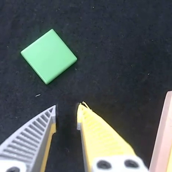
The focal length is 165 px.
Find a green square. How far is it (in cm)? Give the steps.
Location: (49, 55)
Edge pixels: (36, 40), (62, 72)
Apparent size = √((62 - 36)² + (72 - 40)²) = 41 px
True size ≈ 3.5 cm
Depth = focal length · true size / apparent size = 165 · 3.5 / 41 = 14.1 cm
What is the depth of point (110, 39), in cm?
15.6
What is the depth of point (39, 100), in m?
0.14
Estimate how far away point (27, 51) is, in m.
0.14
